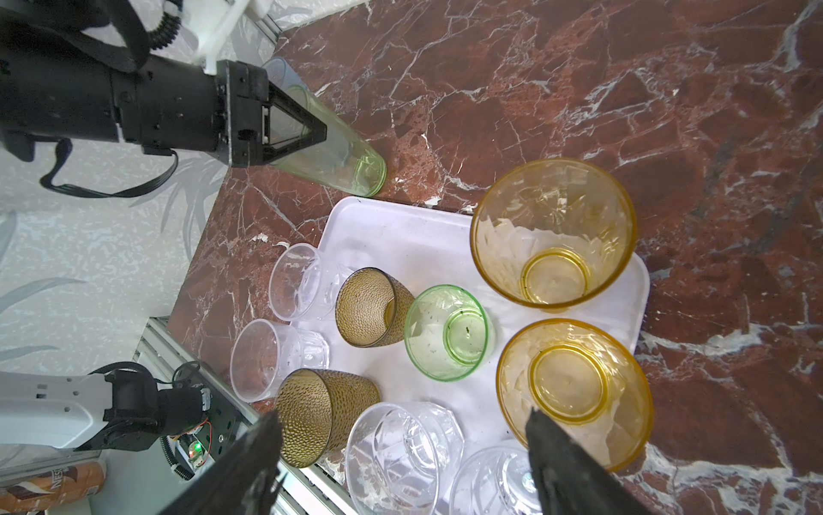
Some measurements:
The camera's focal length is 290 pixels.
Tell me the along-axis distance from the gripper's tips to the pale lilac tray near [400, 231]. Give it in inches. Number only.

11.6

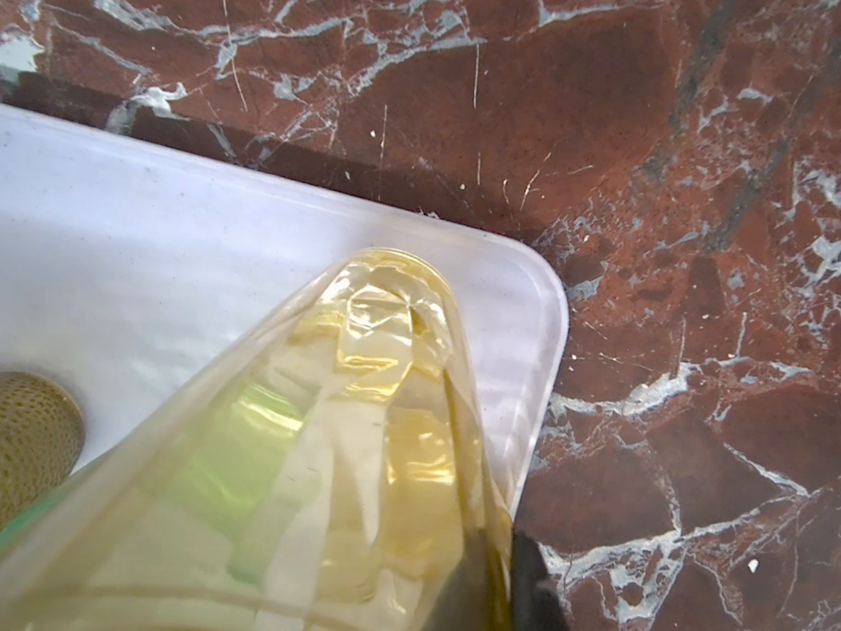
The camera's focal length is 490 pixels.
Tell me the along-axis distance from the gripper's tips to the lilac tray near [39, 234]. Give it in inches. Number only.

4.5

